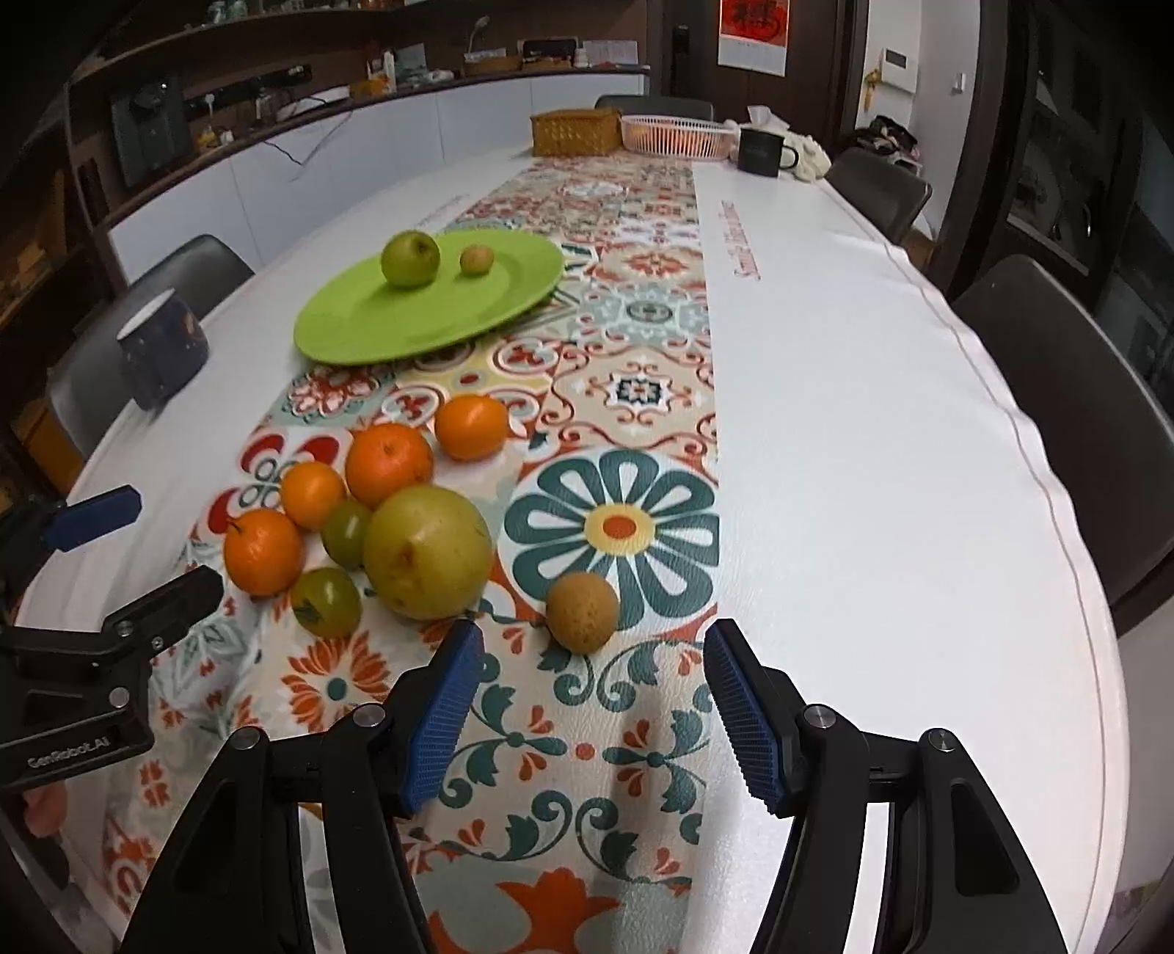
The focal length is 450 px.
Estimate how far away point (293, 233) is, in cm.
90.0
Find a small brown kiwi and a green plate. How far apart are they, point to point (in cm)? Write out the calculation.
Small brown kiwi: pixel (580, 601), depth ≈ 14.6 cm
Green plate: pixel (356, 319), depth ≈ 29.9 cm
Difference in the image plane ≈ 25.4 cm
Depth difference = 29.9 − 14.6 = 15.3 cm
Distance = √(difference in the image plane² + depth difference²) = √(25.4² + 15.3²) = 29.7 cm
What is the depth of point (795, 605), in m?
0.168
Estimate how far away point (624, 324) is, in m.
0.285
